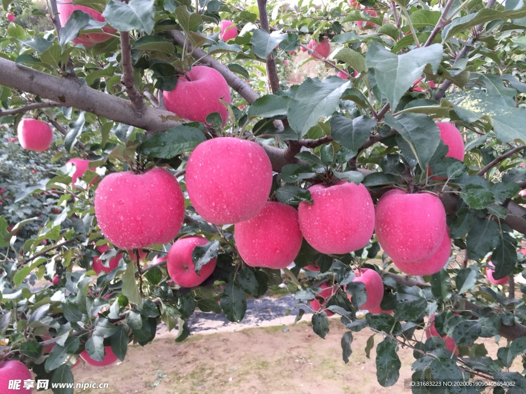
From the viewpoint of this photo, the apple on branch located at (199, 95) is 22.8 inches away.
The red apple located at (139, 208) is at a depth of 19.8 inches.
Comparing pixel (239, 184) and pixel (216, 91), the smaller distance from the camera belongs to pixel (239, 184).
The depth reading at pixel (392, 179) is 22.5 inches.
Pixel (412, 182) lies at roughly 22.6 inches from the camera.
